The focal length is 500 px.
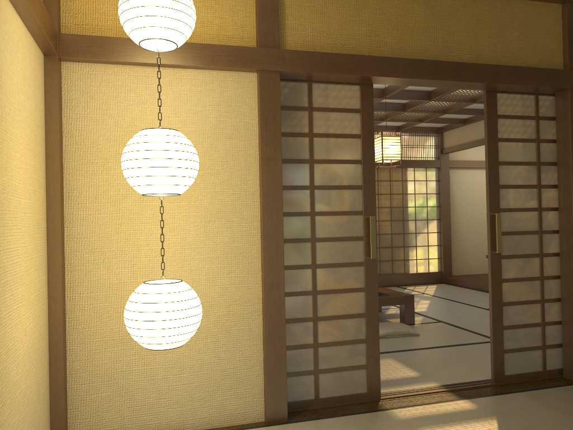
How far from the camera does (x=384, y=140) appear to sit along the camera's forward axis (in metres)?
5.05

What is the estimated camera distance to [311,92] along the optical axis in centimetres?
341

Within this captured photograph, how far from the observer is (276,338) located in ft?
10.3

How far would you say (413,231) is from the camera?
944cm

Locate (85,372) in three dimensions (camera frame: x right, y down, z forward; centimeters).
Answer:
(-117, 91, 289)

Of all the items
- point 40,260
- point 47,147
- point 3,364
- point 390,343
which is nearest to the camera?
point 3,364

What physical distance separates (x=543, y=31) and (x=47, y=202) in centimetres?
370

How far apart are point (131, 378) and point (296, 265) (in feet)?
4.10

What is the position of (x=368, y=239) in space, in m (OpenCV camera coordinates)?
(0.58, 0.17, 3.51)

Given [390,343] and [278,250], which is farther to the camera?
[390,343]

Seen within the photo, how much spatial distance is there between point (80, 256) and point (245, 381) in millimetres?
1267

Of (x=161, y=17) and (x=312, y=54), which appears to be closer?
(x=161, y=17)

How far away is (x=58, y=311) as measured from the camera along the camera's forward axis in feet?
9.07

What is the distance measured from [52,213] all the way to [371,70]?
2183 mm

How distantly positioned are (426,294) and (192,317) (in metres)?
6.52

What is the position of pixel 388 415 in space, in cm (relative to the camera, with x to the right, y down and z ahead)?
(65, 129, 319)

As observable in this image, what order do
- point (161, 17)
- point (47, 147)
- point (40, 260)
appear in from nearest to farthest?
point (161, 17) → point (40, 260) → point (47, 147)

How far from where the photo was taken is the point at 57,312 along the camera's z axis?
2763 mm

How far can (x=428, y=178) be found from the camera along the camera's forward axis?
954 centimetres

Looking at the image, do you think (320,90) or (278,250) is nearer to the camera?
(278,250)

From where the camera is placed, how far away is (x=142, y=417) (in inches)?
117

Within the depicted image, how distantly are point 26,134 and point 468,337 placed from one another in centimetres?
454

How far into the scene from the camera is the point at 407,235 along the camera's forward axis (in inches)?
370
